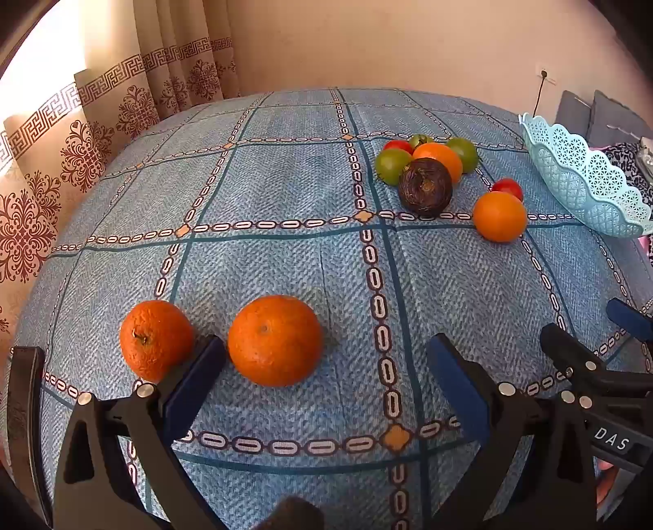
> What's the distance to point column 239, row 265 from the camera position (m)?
0.140
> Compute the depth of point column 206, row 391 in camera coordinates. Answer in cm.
8.3
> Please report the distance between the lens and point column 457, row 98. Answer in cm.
37.3
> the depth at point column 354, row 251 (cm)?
14.3
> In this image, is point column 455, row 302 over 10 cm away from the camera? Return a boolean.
true
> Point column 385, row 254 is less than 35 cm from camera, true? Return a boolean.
true
